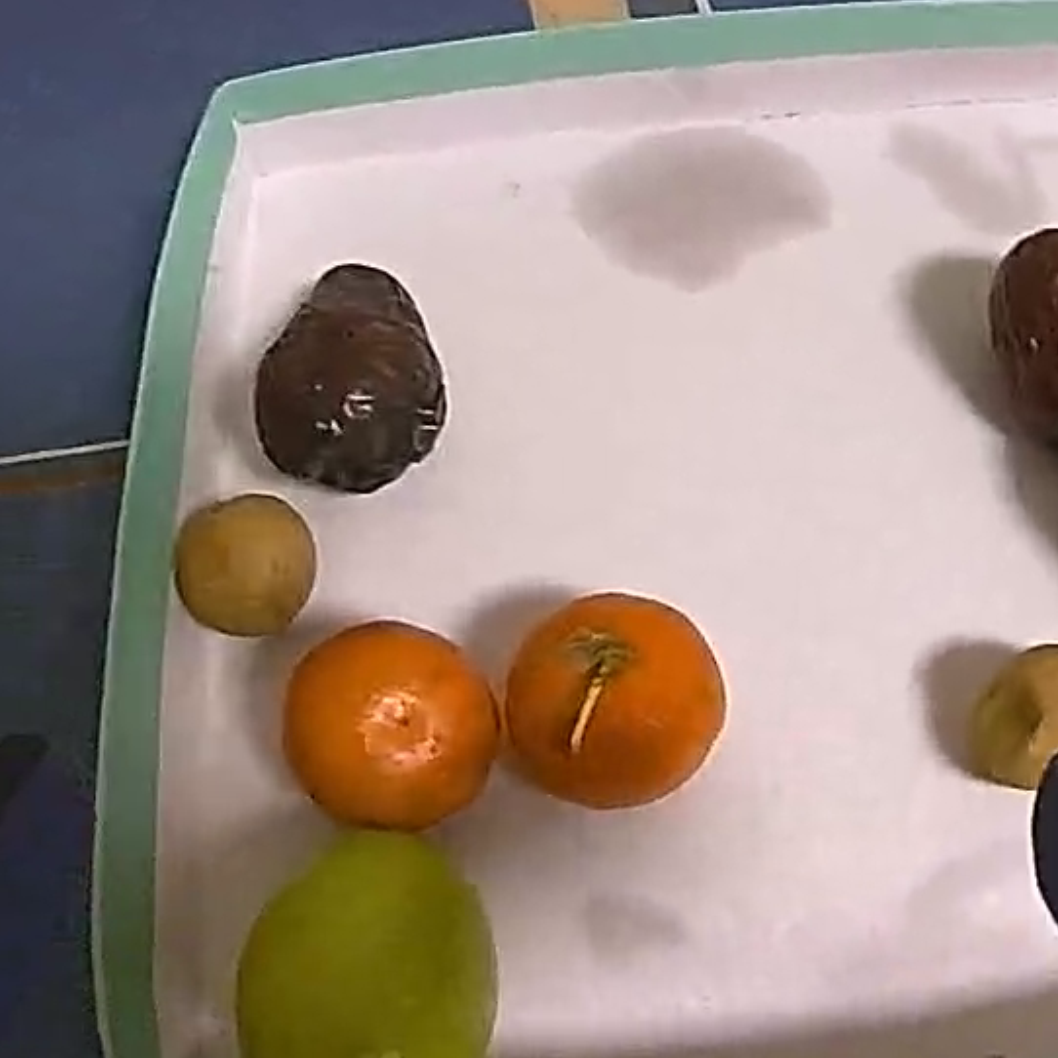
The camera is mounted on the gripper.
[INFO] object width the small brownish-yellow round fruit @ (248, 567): 2.7 cm
